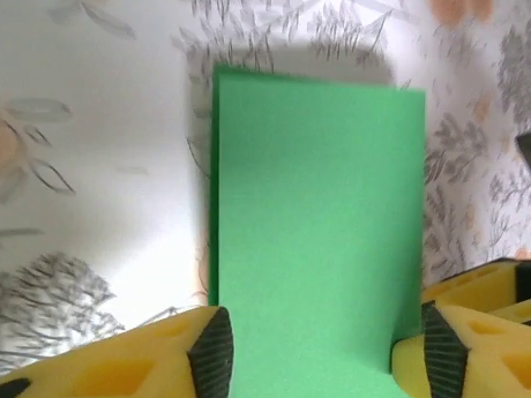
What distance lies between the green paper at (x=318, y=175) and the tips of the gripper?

approx. 6.1 cm

